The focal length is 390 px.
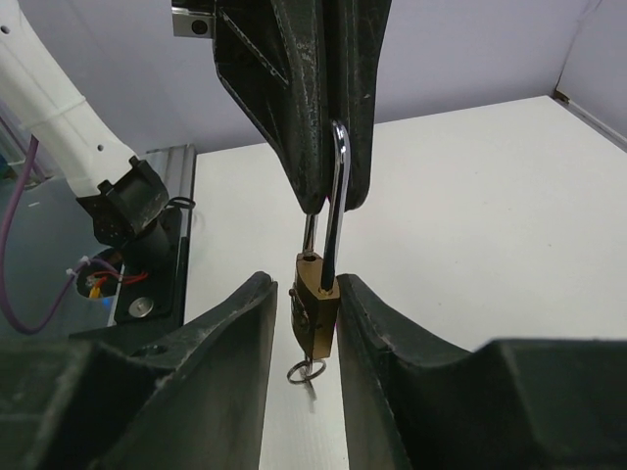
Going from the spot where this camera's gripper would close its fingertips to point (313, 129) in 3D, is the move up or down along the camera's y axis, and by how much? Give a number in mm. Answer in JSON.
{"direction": "up", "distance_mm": 47}

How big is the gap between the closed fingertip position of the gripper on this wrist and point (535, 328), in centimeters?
36.8

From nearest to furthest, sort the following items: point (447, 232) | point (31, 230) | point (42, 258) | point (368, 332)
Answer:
1. point (368, 332)
2. point (447, 232)
3. point (42, 258)
4. point (31, 230)

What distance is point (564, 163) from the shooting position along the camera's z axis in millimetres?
603

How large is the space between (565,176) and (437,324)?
345mm

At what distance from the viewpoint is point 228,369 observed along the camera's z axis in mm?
66

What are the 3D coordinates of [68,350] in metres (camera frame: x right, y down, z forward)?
(-0.021, 0.010, 0.033)

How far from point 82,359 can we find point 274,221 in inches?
21.17

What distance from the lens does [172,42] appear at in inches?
24.08

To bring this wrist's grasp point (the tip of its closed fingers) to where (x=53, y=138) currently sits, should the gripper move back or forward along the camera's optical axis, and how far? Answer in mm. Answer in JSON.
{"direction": "forward", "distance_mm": 226}

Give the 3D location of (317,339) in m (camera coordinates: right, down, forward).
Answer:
(0.002, 0.036, 0.128)

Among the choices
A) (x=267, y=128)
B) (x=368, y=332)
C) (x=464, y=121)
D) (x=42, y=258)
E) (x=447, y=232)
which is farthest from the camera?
(x=464, y=121)

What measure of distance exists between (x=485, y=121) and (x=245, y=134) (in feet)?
1.484

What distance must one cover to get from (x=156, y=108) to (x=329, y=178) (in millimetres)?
669

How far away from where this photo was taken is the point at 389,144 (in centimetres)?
68.2

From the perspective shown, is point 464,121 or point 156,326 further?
point 464,121

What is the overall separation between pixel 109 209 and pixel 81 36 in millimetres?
351

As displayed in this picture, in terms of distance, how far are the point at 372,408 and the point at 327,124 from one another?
2.96 inches

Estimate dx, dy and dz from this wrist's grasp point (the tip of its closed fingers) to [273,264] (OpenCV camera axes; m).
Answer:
(-0.047, 0.025, 0.362)

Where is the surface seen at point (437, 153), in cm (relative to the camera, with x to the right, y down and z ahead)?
(21.5, -13.4, 65.2)

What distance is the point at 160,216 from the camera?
0.586 meters

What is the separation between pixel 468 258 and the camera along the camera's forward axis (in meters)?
0.486

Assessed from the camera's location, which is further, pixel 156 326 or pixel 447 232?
pixel 447 232

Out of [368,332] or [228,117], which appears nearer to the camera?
[368,332]

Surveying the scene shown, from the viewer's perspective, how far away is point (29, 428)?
0.029 meters

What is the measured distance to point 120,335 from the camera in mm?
449

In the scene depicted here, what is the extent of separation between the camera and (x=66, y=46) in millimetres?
593
